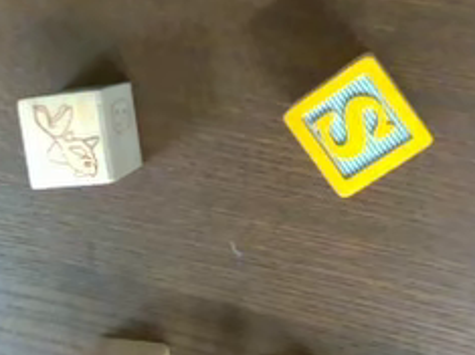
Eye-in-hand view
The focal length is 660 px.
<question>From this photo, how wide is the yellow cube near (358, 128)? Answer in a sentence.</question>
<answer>A gripper closing on the yellow cube near (358, 128) needs an opening of about 0.029 meters.</answer>
